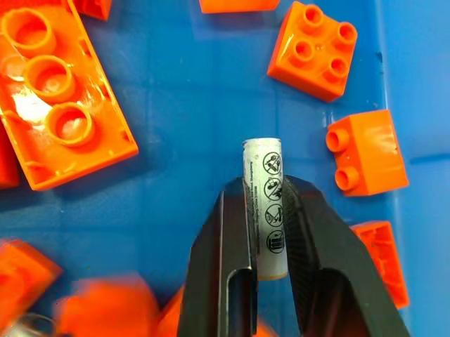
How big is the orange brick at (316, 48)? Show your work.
True span ~ 3.3 cm
Endpoints: (299, 89), (330, 18)
Span in pixels = sqrt((330 - 299)**2 + (89 - 18)**2) = 77 px
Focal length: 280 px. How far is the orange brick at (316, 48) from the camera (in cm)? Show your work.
Depth = focal length * true span / span in pixels = 280 * 3.3 / 77 = 12.0 cm
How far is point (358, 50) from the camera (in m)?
0.139
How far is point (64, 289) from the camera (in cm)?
9.3
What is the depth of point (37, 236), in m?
0.093
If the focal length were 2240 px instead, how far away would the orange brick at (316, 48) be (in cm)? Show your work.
Depth = focal length * true span / span in pixels = 2240 * 3.3 / 77 = 96.0 cm
